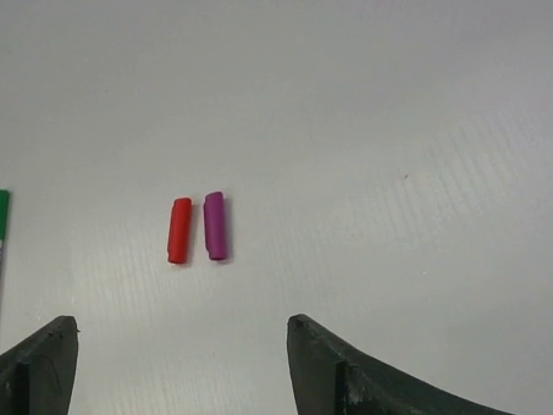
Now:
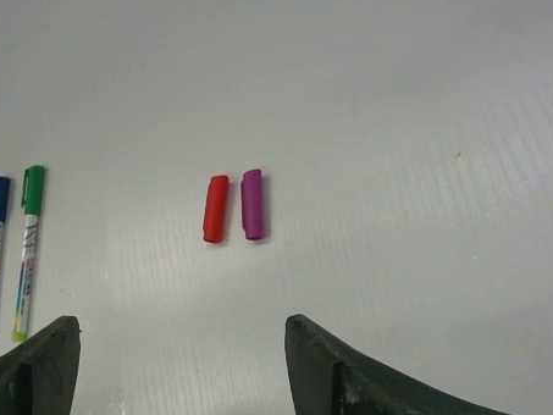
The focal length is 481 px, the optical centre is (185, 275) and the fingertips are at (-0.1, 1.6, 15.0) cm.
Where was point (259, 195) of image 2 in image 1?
[221, 217]
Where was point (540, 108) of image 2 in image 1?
[476, 133]
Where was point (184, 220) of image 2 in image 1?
[149, 242]
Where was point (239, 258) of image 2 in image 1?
[204, 278]
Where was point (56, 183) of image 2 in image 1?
[21, 207]
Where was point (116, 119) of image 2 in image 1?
[80, 143]
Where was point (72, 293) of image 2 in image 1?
[38, 317]
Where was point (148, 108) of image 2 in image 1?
[111, 132]
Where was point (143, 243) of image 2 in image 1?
[108, 265]
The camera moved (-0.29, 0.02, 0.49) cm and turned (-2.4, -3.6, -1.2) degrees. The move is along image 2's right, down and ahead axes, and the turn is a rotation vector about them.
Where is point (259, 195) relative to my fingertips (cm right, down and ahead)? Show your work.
Same point in image 1: (221, 217)
Lens distortion: small
With the camera's turn undone = (221, 217) rotated by (2.4, 3.6, 1.2) degrees = (253, 197)
Shift in x = 253 − 259 = -6 px, too small to triangulate
Estimated depth ≈ 28.7 cm
Right of the camera = (x − centre x) × depth ÷ focal length = (259 − 185) × 28.7 ÷ 481 = 4.4 cm
Down from the camera = (y − centre y) × depth ÷ focal length = (195 − 275) × 28.7 ÷ 481 = -4.8 cm
From the fingertips = (right, down, depth) − fingertips = (4.4, -4.8, 28.7) − (-0.1, 1.6, 15.0) = (4.5, -6.4, 13.7) cm
Would closing now pinch that exact spot? no
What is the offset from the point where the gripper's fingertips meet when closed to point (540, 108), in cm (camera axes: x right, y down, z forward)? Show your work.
Same point in image 1: (476, 133)
Lens distortion: small
With the camera's turn undone = (476, 133) rotated by (2.4, 3.6, 1.2) degrees = (527, 111)
Shift in x = 527 − 540 = -13 px
Pixels from centre = 527 − 185 = 342 px
Depth = (focal length × move right − pixels from centre × move ahead) ÷ shift = (481 × (-0.29) − 342 × 0.49) ÷ (-13) = (-139.49 − 167.58) ÷ (-13) = -307.07 ÷ (-13) = 23.6 cm
Right of the camera ≈ 17.7 cm
Down from the camera ≈ -8.3 cm
From the fingertips = (right, down, depth) − fingertips = (17.7, -8.3, 23.6) − (-0.1, 1.6, 15.0) = (17.8, -9.9, 8.6) cm
Would closing now pinch that exact spot? no
